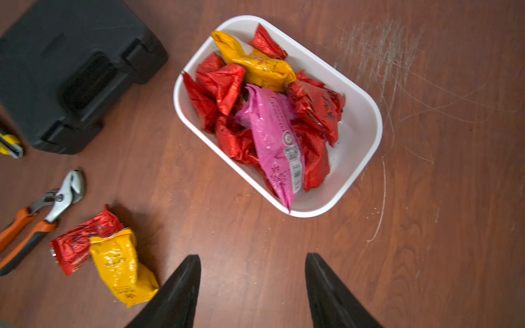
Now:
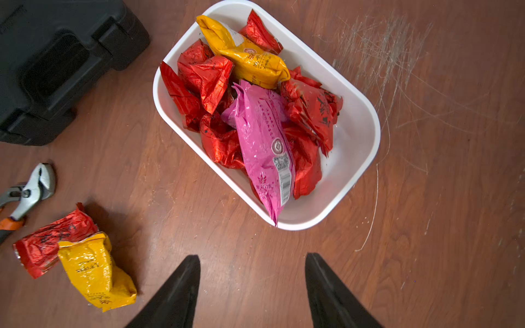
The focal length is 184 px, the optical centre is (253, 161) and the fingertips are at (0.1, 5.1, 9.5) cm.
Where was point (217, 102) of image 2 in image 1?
[231, 105]
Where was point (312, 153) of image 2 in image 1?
[320, 146]
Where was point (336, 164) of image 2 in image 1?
[342, 158]
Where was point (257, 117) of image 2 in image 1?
[269, 112]
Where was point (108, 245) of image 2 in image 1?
[133, 241]
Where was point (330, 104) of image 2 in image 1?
[334, 101]
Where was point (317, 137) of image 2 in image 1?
[323, 129]
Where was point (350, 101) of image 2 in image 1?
[352, 99]
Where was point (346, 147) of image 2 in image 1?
[351, 141]
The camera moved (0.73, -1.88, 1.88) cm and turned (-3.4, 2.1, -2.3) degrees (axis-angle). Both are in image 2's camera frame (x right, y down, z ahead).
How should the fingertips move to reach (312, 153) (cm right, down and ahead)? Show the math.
Match in image 1: (320, 146)
Lens distortion: small
With the camera's turn undone = (320, 146) rotated by (3.4, -2.1, 2.3) degrees = (314, 138)
Shift in y = 138 − 153 = -15 px
Pixels from centre = 138 − 161 = -23 px
Depth = (focal length × move down − pixels from centre × move ahead) ÷ shift = (184 × (-1.88) − (-23) × 1.88) ÷ (-15) = (-345.92 − (-43.24)) ÷ (-15) = -302.68 ÷ (-15) = 20.2 cm
Right of the camera = (x − centre x) × depth ÷ focal length = (312 − 253) × 20.2 ÷ 184 = 6.5 cm
Down from the camera = (y − centre y) × depth ÷ focal length = (153 − 161) × 20.2 ÷ 184 = -0.9 cm
From the fingertips = (right, down, depth) − fingertips = (6.5, -0.9, 20.2) − (0.1, 5.1, 9.5) = (6.4, -6.0, 10.7) cm
Between the fingers? no
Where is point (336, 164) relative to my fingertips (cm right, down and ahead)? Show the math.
Match in image 1: (342, 158)
Lens distortion: small
With the camera's turn undone = (342, 158) rotated by (3.4, -2.1, 2.3) degrees = (334, 151)
Shift in y = 151 − 164 = -13 px
Pixels from centre = 151 − 161 = -10 px
Depth = (focal length × move down − pixels from centre × move ahead) ÷ shift = (184 × (-1.88) − (-10) × 1.88) ÷ (-13) = (-345.92 − (-18.8)) ÷ (-13) = -327.12 ÷ (-13) = 25.2 cm
Right of the camera = (x − centre x) × depth ÷ focal length = (336 − 253) × 25.2 ÷ 184 = 11.4 cm
Down from the camera = (y − centre y) × depth ÷ focal length = (164 − 161) × 25.2 ÷ 184 = 0.4 cm
From the fingertips = (right, down, depth) − fingertips = (11.4, 0.4, 25.2) − (0.1, 5.1, 9.5) = (11.3, -4.7, 15.7) cm
Between the fingers? no
